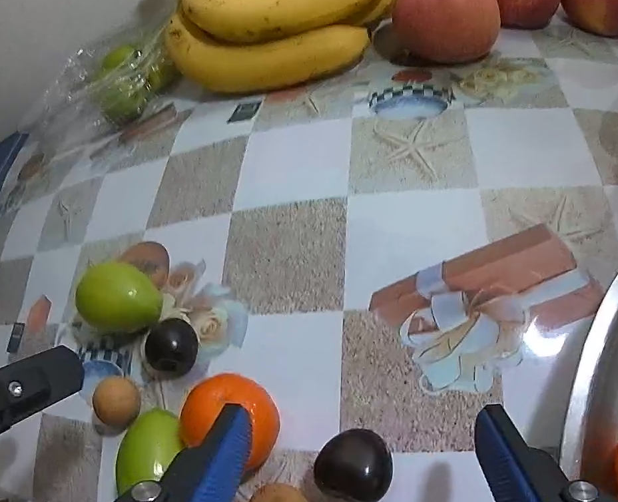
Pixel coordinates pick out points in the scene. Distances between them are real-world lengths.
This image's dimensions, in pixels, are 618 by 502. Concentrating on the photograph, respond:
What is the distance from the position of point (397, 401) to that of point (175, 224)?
166 millimetres

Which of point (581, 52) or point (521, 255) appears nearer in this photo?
point (521, 255)

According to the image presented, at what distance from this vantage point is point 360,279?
0.18 meters

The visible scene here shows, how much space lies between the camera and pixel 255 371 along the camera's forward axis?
0.18m

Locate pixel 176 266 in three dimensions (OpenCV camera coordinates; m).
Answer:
(-0.076, 0.007, 0.225)

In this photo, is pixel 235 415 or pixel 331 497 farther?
pixel 331 497

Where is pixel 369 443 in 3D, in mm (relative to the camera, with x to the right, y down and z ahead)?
(20, 66, 129)

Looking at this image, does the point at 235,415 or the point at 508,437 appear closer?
the point at 508,437

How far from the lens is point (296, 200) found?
0.712 feet

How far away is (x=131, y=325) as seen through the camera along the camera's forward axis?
197 millimetres

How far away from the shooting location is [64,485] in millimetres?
178

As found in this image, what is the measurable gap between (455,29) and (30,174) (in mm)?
435

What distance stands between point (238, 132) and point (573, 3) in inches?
10.81

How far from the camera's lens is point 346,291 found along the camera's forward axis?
182mm

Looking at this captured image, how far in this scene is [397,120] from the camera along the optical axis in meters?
0.23

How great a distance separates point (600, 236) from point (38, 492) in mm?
346

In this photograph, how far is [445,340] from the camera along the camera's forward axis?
0.16 m

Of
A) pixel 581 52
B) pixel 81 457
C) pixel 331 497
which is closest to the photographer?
pixel 331 497

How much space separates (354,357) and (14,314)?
0.28 metres

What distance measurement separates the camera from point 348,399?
158 mm

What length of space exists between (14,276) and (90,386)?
164mm

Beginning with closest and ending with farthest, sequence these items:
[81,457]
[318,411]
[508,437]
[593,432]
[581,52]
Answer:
[508,437], [593,432], [318,411], [81,457], [581,52]

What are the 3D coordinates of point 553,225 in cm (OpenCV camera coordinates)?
(11.2, -1.5, 16.5)
